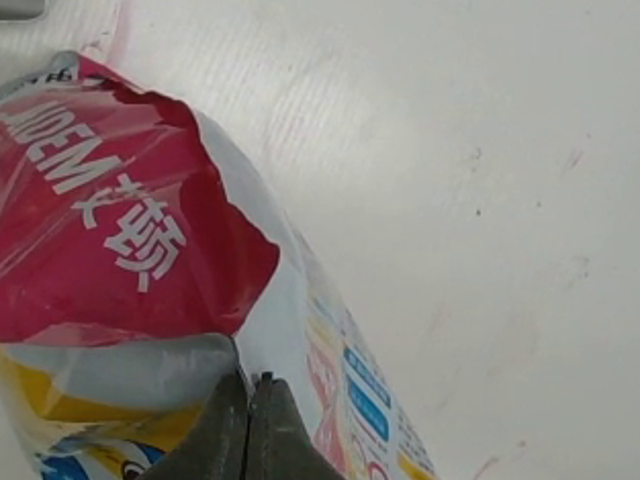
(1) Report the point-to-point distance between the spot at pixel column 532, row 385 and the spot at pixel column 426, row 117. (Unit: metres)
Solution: Estimated: 0.228m.
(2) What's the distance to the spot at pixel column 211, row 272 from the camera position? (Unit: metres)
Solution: I'd estimate 0.165m.
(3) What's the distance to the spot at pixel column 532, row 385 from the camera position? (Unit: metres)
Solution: Its depth is about 0.597m.
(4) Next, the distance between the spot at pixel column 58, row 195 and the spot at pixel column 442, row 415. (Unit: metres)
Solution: Straight line: 0.420m.
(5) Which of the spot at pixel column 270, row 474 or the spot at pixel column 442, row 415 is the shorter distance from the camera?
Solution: The spot at pixel column 270, row 474 is nearer the lens.
